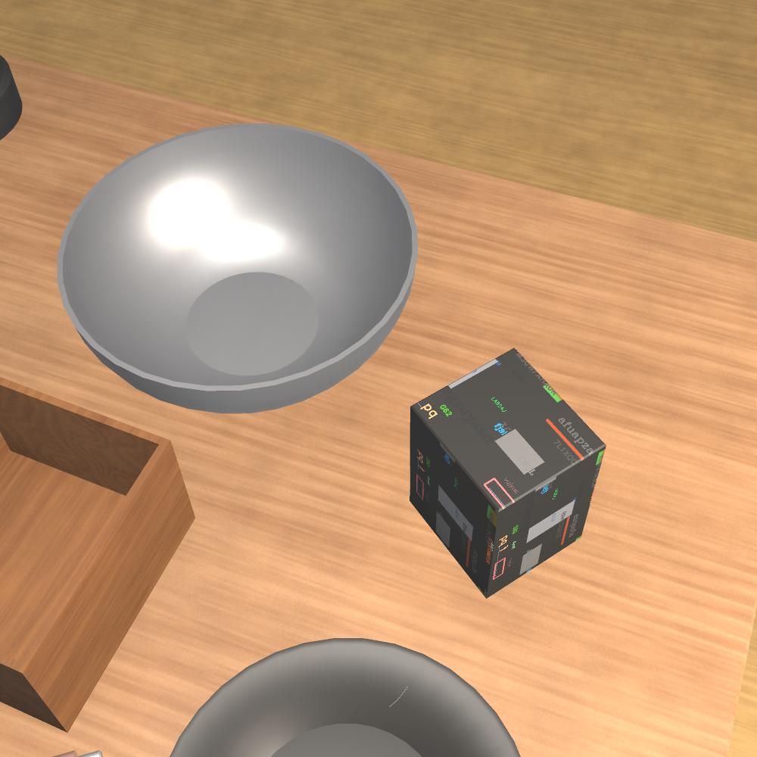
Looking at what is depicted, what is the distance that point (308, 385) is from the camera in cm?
54.0

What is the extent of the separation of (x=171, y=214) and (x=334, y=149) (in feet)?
0.346

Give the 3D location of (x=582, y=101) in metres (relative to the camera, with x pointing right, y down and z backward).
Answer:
(0.320, -0.434, -1.727)

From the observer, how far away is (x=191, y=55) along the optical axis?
1813 mm

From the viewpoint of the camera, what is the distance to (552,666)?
51.5 cm

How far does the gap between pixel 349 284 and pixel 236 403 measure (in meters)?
0.133

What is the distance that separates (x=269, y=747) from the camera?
0.490 m

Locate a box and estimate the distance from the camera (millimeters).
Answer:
(502, 470), 476 millimeters

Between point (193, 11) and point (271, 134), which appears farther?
point (193, 11)

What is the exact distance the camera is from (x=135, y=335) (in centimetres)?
61.6

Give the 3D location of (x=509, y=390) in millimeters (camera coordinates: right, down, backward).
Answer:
(60, 6, -501)

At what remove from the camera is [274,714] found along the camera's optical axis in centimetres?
49.4

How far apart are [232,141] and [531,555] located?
297 millimetres

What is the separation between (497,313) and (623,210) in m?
0.117

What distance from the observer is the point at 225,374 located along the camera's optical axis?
0.614m

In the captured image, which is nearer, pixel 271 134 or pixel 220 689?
pixel 220 689

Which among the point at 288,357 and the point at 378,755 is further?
the point at 288,357

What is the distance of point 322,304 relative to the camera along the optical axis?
2.104ft
